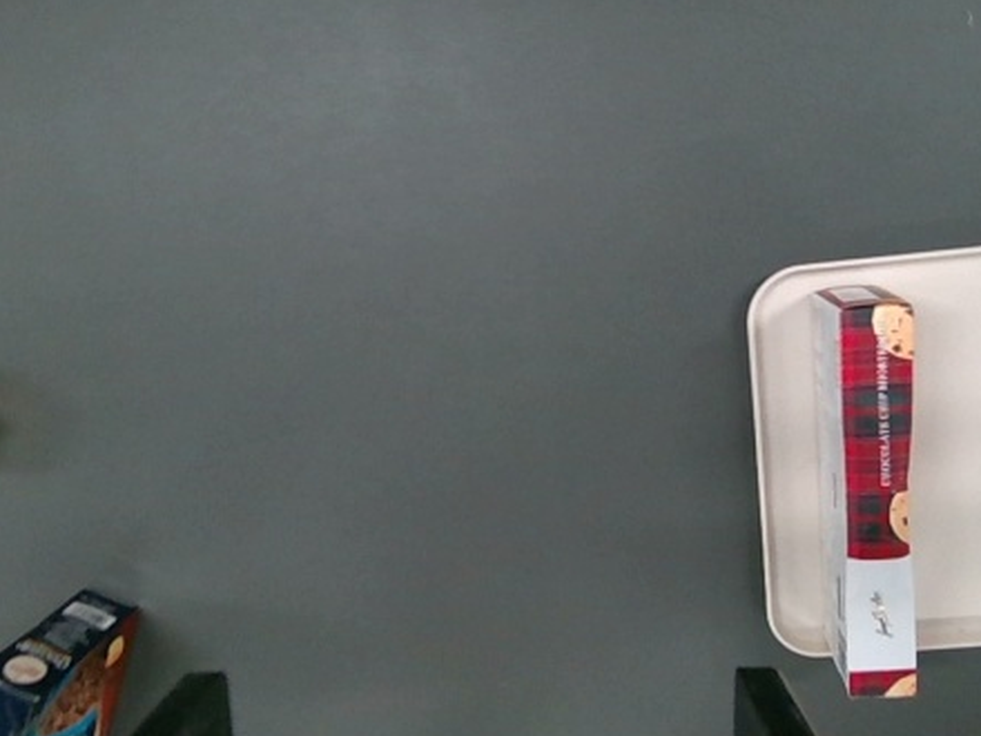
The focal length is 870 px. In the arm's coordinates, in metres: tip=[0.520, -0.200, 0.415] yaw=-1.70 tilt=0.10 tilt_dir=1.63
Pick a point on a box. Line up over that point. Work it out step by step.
Box: pixel (861, 322)
Where the gripper would land: (581, 358)
Offset right in the image ≈ 0.153 m
Offset up in the image ≈ 0.033 m
Image right, in the arm's axes = (cos(yaw), sin(yaw)) = (cos(-1.70), sin(-1.70)) = (-0.129, -0.992)
Image up, in the arm's axes = (-sin(yaw), cos(yaw)) = (0.992, -0.129)
Move = offset right · image right + offset up · image up = 0.153 · (-0.129, -0.992) + 0.033 · (0.992, -0.129) = (0.013, -0.156) m
Target = tip + move = (0.520, -0.200) + (0.013, -0.156) = (0.533, -0.356) m
Length of the move = √(0.013² + (-0.156)²) = 0.157 m
Lined up before moving (within 0.02 m)? 0.157 ≥ 0.02, so no
